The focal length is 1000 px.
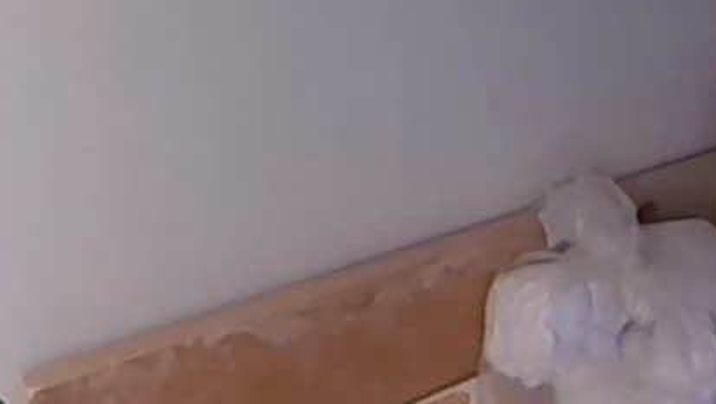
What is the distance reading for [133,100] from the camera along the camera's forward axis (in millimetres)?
1264

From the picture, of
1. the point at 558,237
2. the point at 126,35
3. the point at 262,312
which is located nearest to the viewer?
the point at 126,35

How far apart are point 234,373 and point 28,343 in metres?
0.289

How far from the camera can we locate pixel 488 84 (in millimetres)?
1531

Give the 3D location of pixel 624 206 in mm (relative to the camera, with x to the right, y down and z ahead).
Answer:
(429, 7, 1592)

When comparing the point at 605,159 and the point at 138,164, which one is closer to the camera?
the point at 138,164

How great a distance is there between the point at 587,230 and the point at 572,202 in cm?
5.1

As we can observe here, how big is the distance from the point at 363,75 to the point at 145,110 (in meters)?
0.286

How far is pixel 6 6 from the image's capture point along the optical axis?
3.878 ft

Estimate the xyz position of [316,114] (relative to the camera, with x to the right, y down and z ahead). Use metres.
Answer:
(-0.055, -0.116, 1.328)

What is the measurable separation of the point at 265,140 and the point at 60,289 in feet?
1.061

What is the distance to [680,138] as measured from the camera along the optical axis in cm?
165.7

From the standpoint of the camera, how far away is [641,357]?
1551mm

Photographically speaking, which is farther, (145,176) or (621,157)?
(621,157)

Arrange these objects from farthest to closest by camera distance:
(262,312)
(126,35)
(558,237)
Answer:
(558,237) > (262,312) > (126,35)

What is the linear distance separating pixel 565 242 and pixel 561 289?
3.99 inches

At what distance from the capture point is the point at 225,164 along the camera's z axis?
4.337 ft

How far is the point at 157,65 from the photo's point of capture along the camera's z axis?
1260 mm

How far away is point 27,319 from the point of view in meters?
1.239

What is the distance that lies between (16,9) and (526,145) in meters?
0.760

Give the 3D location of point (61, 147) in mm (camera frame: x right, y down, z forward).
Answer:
(-365, -67, 1243)

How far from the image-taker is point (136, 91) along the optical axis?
1.263 m
